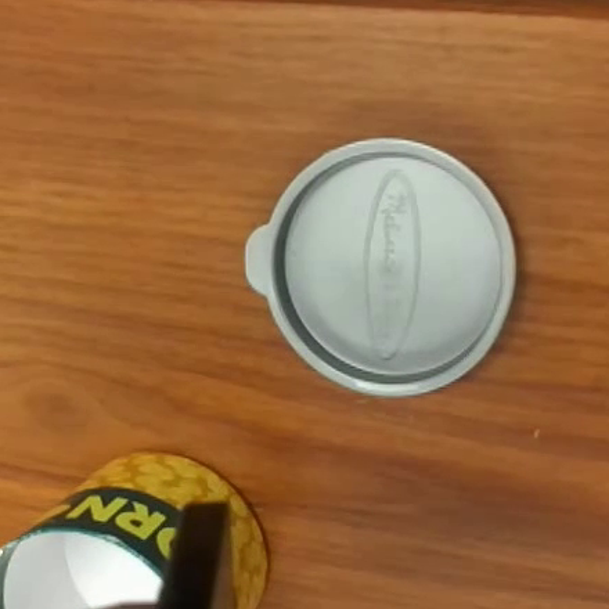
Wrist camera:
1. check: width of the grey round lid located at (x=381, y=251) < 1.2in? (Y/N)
N
